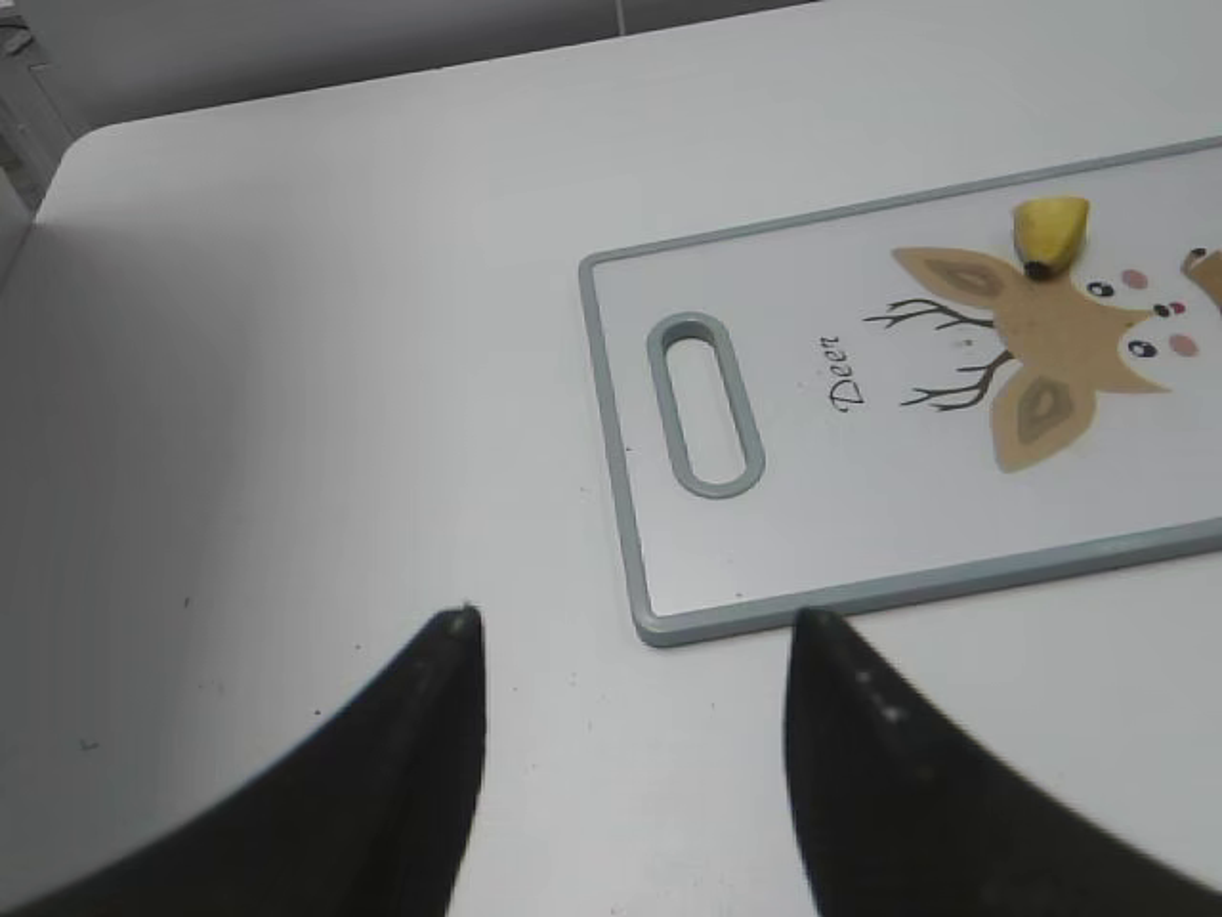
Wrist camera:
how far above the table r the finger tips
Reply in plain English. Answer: The tool tip's height over the table is 8.4 inches.
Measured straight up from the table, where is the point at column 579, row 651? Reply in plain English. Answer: Measured up from the table, the point at column 579, row 651 is at 0.0 inches.
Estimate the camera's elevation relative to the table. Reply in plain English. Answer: The camera is 13.0 inches above the table.
